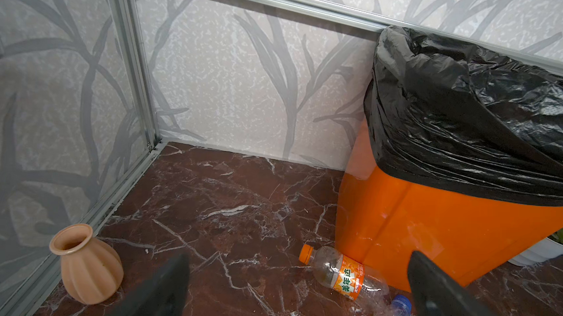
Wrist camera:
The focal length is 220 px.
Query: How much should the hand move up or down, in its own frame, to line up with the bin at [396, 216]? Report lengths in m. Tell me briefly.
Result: Move 0.155 m down.
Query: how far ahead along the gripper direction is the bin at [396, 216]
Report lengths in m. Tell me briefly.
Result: 0.183 m or so.
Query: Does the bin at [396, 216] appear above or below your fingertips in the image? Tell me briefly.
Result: In the image, the bin at [396, 216] is above the fingertips.
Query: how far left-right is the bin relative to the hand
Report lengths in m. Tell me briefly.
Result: About 0.150 m to the right, I think.
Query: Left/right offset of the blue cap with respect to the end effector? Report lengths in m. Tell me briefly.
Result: Just about 0.185 m to the right.
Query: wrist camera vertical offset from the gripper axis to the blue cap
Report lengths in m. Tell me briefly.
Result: 0.324 m down.
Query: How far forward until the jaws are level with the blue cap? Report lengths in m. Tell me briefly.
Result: 0.167 m along the approach axis.
